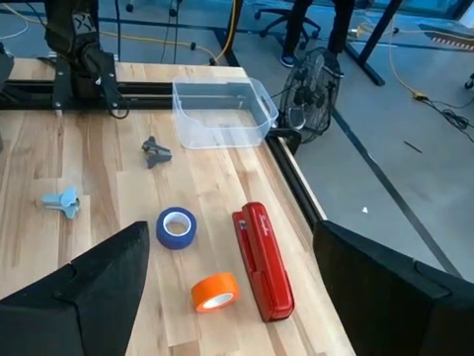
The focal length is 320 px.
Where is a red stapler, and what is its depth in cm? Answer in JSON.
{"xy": [252, 222], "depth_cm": 48.5}
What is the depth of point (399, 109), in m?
2.813
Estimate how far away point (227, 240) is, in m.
0.517
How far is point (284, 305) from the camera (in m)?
0.420
